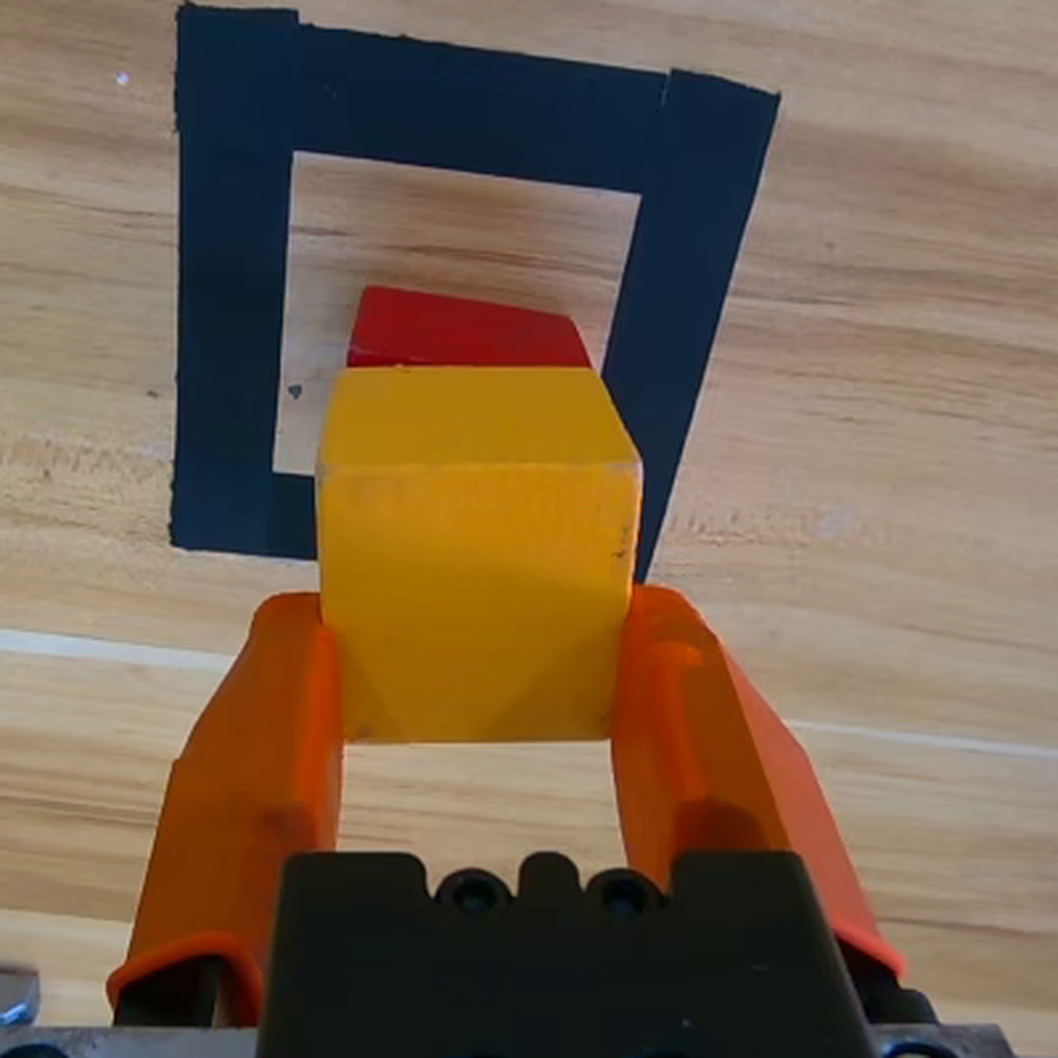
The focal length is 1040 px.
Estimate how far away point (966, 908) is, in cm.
27.3
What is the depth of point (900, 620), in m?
0.228
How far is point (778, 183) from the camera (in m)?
0.183
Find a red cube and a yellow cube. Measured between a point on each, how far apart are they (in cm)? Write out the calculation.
Red cube: pixel (469, 326), depth ≈ 18.5 cm
Yellow cube: pixel (474, 559), depth ≈ 13.0 cm
Offset across the image ≈ 4.2 cm
Depth offset = 18.5 - 13.0 = 5.5 cm
Total distance = sqrt(offset across the image^2 + depth offset^2) = sqrt(4.2^2 + 5.5^2) = 6.9 cm
